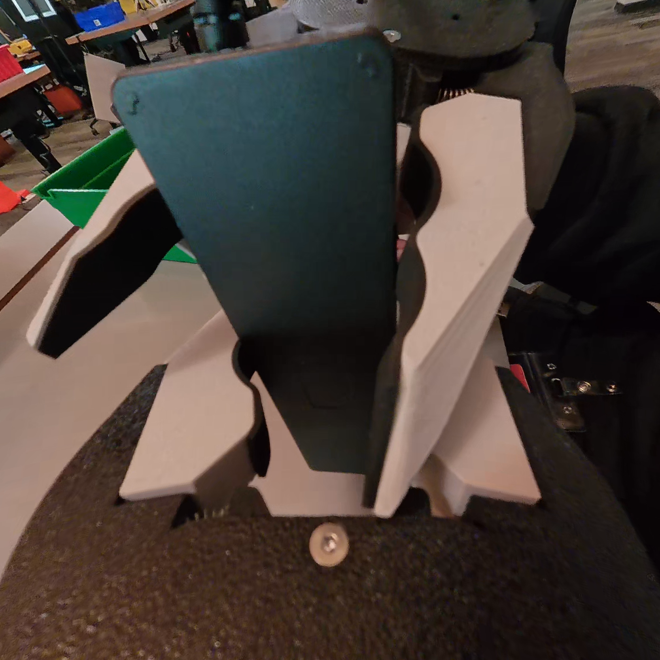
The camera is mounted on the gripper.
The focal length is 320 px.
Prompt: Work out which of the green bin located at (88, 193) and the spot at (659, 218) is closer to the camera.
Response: The spot at (659, 218) is closest.

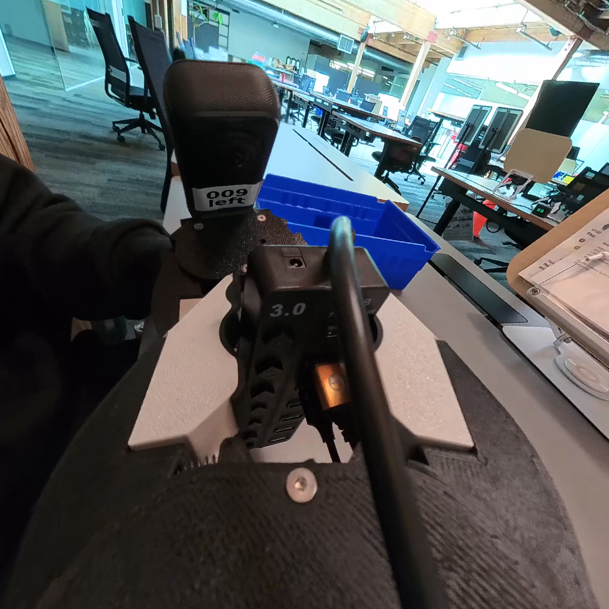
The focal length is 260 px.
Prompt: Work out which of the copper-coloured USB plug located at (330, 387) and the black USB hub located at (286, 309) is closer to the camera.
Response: The black USB hub is closest.

